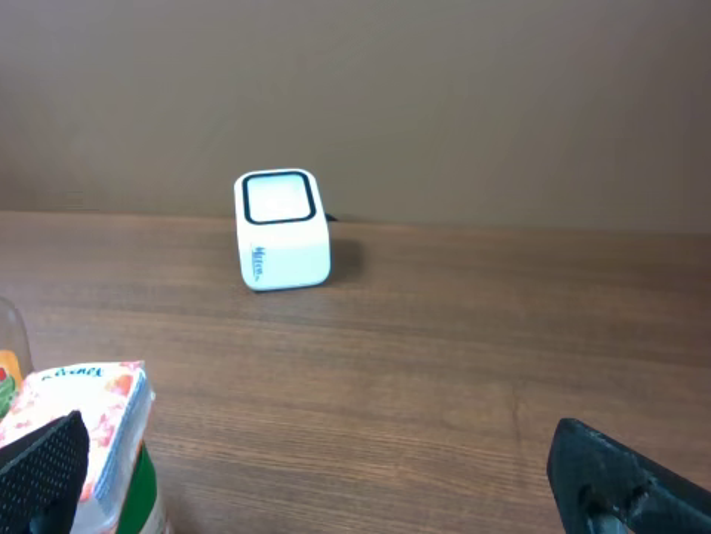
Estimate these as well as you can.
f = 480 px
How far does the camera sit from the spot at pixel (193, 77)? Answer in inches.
The depth is 22.1 inches.
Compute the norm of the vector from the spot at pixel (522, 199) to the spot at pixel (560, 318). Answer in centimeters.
About 20.0 centimeters, straight-line.
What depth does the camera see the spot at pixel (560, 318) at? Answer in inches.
17.4 inches.
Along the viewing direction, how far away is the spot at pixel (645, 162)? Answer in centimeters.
56.0 centimeters or so.
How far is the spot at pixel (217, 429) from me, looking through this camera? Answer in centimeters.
It's roughly 32.1 centimeters from the lens.
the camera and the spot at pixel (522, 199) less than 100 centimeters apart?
Yes.
